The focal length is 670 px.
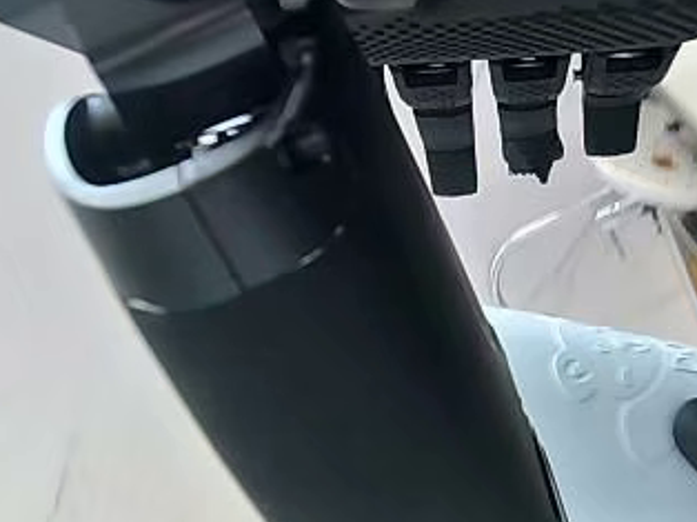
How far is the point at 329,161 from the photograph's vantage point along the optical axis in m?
0.07

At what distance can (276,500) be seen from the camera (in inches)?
3.21

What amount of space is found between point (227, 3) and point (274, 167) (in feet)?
0.05

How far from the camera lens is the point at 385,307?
7.1 cm

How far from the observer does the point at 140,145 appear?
6.6 centimetres

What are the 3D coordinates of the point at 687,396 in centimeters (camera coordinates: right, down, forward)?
(10.3, 4.1, 19.5)

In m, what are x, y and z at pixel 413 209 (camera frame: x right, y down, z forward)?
(0.007, -0.006, 0.073)

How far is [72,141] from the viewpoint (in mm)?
68

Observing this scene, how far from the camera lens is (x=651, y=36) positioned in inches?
3.31

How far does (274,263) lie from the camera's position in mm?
67

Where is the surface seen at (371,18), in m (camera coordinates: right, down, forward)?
(0.003, -0.027, 0.073)

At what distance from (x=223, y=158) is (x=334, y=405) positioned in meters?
0.03

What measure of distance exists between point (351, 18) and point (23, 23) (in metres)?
0.03

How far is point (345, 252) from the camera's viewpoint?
2.67 inches

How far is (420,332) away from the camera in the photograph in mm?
73
